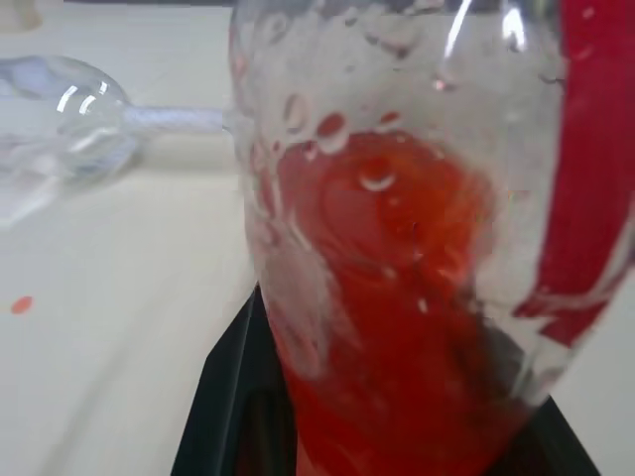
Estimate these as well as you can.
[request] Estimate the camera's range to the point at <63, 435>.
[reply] Around 12.1cm
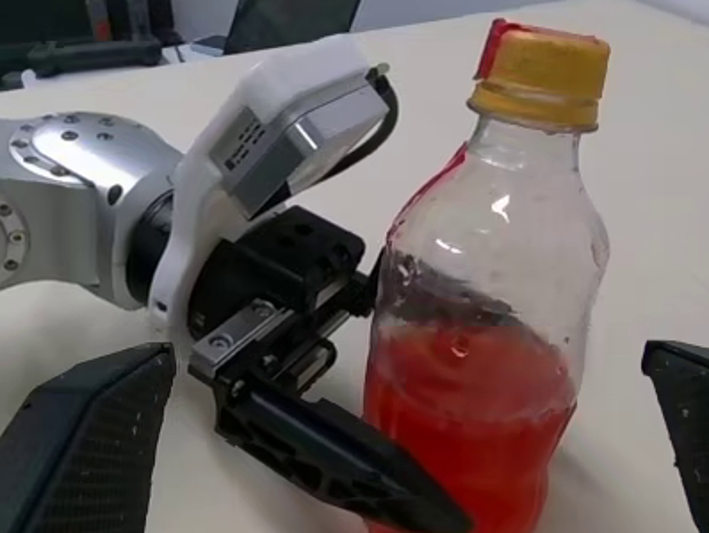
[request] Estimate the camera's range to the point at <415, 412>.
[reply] Around 18.8cm
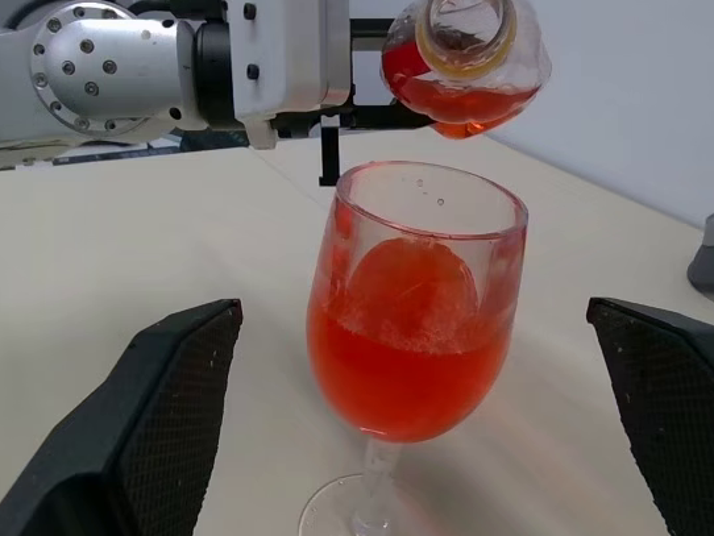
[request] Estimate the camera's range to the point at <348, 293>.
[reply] Around 16.9cm
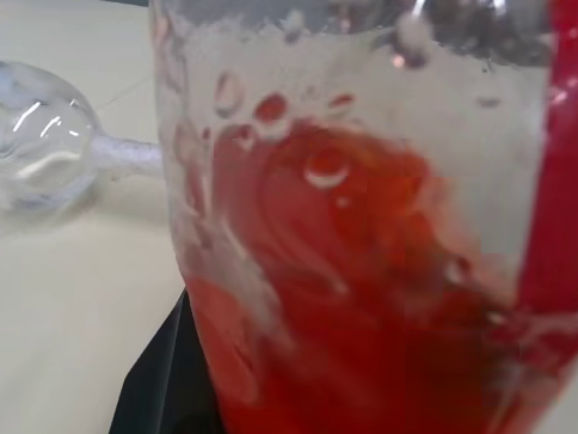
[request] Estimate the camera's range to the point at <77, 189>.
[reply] Around 19.8cm
